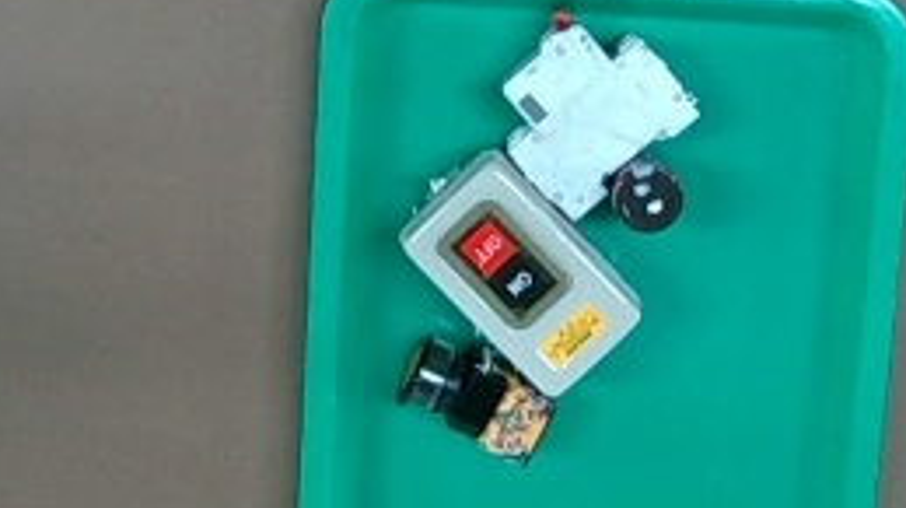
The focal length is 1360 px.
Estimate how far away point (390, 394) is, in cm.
63.6
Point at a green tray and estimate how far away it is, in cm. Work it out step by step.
Location: (711, 460)
Opposite edges: (309, 305), (889, 339)
Size in the image = sqrt((889 - 309)**2 + (339 - 305)**2) = 581 px
Real size ~ 26.1 cm
Distance from the camera = focal length * real size / size in the image = 1360 * 26.1 / 581 = 61.1 cm
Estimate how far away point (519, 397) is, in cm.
61.0
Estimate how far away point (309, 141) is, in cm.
62.6
